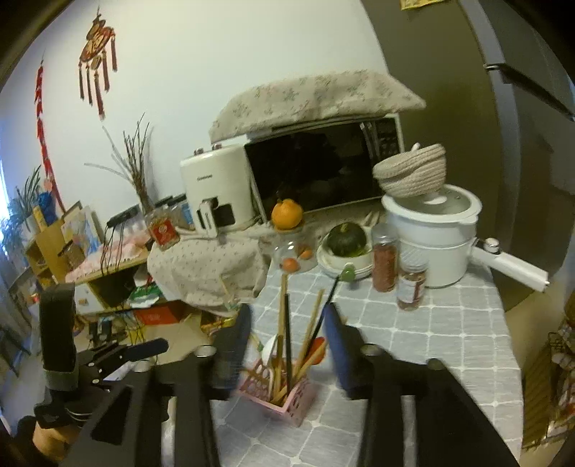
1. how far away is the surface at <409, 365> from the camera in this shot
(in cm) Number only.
7.0
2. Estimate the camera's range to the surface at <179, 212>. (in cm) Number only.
76.4
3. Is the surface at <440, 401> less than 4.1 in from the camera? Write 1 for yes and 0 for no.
1
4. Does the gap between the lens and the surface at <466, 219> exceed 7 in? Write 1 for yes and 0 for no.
1
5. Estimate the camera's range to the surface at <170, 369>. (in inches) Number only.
3.0
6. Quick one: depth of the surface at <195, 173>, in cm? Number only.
62.1
